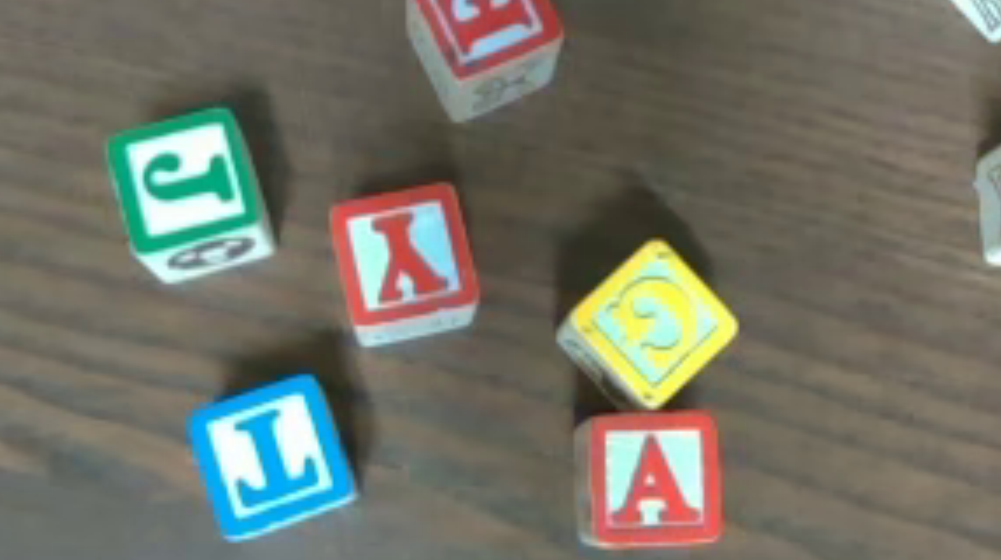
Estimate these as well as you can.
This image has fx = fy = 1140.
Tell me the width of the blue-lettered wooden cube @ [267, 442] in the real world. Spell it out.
Thirty millimetres

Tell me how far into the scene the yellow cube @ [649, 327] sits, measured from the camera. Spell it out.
Two hundred sixty-eight millimetres

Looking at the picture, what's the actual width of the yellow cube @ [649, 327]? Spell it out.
Thirty-four millimetres

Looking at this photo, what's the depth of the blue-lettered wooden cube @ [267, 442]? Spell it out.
Two hundred fifty-five millimetres

